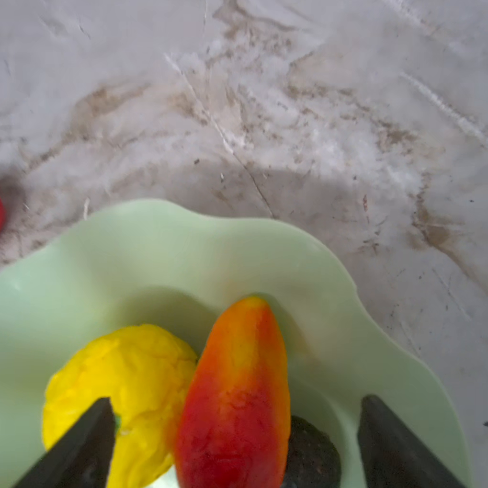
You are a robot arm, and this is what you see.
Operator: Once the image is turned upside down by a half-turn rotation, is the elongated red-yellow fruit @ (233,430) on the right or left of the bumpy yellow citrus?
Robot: left
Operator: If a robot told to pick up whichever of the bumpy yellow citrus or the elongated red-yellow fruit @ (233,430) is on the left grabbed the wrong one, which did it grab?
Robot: the elongated red-yellow fruit
